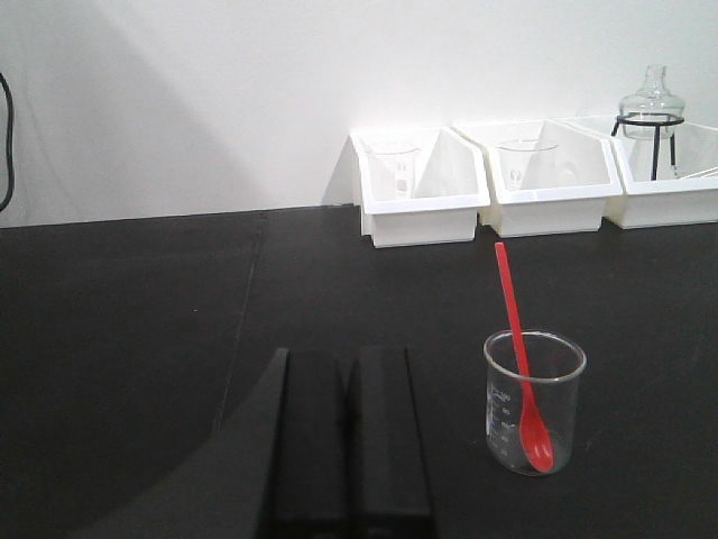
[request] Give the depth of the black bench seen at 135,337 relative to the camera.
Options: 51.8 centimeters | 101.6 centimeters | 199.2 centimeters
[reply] 51.8 centimeters
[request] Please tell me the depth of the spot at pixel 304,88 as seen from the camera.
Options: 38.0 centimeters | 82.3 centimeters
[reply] 82.3 centimeters
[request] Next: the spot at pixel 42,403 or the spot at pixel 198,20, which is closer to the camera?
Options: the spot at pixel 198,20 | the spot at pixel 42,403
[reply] the spot at pixel 42,403
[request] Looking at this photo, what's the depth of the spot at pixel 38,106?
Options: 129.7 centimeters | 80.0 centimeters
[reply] 80.0 centimeters
